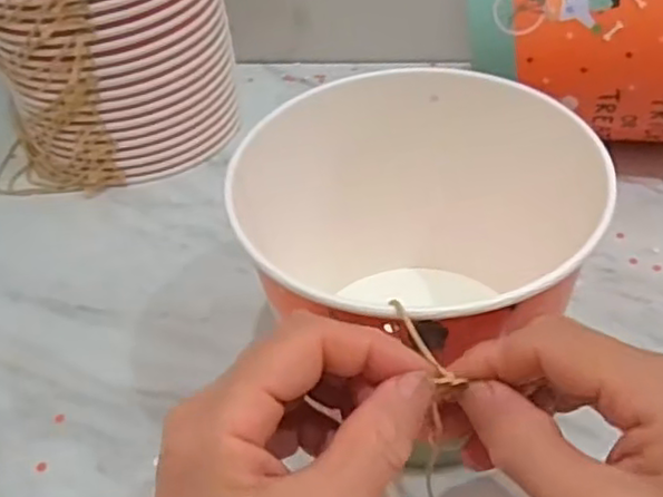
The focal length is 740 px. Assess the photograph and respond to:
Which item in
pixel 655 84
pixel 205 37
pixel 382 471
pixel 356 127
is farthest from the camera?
pixel 205 37

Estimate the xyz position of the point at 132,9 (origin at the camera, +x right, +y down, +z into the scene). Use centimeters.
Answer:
(-12.9, -15.5, 48.4)

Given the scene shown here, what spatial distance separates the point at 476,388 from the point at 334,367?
0.05 meters

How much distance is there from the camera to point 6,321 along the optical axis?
1.510 ft

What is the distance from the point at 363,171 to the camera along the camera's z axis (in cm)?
39.7

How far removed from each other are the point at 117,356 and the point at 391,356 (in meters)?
0.24

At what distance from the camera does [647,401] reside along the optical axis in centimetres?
20.7

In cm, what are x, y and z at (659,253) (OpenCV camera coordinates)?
(20.4, 0.3, 45.5)

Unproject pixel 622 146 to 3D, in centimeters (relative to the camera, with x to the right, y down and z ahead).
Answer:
(20.7, -7.3, 52.1)

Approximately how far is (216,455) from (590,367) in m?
0.11

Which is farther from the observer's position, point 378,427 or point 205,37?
point 205,37

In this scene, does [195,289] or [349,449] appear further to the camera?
[195,289]

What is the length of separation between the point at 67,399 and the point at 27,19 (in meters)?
0.23

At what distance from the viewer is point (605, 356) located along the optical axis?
0.22m

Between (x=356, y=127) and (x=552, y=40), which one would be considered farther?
(x=552, y=40)

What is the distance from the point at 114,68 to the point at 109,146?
58mm

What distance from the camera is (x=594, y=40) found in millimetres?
439

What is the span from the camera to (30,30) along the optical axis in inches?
18.37

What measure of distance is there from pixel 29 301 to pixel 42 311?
0.049 ft

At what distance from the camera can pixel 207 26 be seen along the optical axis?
54.2 cm

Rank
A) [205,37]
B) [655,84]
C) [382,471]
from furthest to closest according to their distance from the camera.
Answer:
[205,37], [655,84], [382,471]

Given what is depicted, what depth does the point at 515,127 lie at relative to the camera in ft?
1.29

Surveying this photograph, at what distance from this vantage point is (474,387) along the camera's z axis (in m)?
0.25
